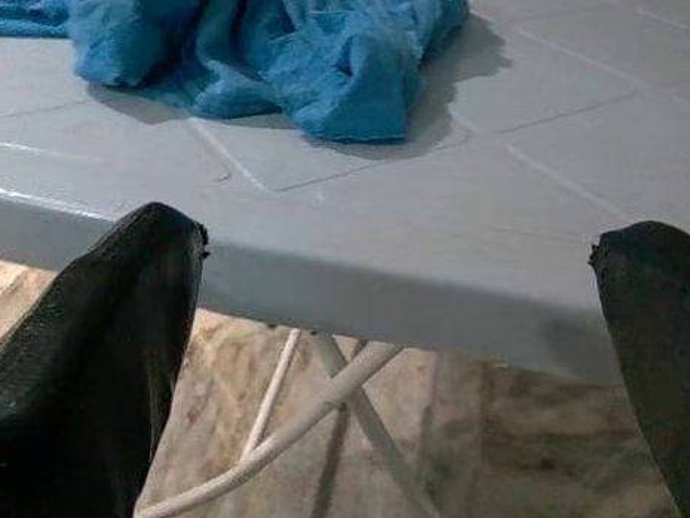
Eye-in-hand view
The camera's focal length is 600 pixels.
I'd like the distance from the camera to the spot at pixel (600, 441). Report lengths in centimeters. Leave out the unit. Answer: 96.0
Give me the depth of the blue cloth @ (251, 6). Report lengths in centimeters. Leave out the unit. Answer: 30.3
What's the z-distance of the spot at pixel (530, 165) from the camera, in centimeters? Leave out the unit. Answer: 27.0
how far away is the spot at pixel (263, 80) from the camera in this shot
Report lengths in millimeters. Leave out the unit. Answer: 287
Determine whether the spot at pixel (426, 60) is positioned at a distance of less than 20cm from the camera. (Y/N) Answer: N
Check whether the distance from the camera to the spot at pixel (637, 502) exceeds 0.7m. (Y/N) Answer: Y
